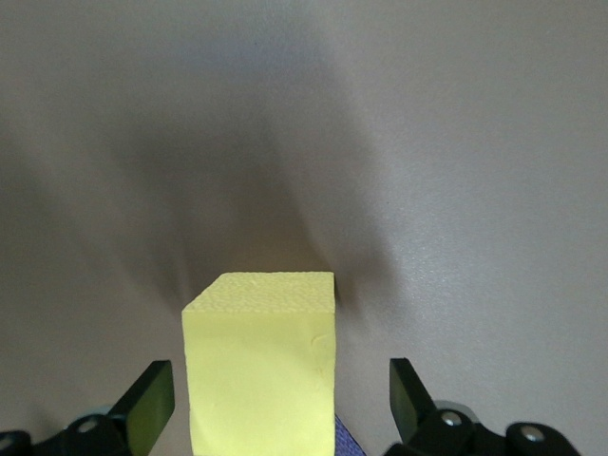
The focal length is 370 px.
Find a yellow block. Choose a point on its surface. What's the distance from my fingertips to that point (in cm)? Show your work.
Where the fingertips would meet: pixel (282, 363), depth ≈ 16.4 cm
Yellow block: pixel (260, 330), depth ≈ 13.3 cm
Ahead = object depth - fingertip depth = 13.3 - 16.4 = -3.1 cm
Right of the fingertips ≈ -0.6 cm
Down from the fingertips ≈ -2.3 cm
Distance = √(ahead² + right² + down²) = √((-3.1)² + (-0.6)² + (-2.3)²) = 3.9 cm
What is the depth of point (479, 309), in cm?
19.1
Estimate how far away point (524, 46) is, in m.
0.173
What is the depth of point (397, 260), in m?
0.190
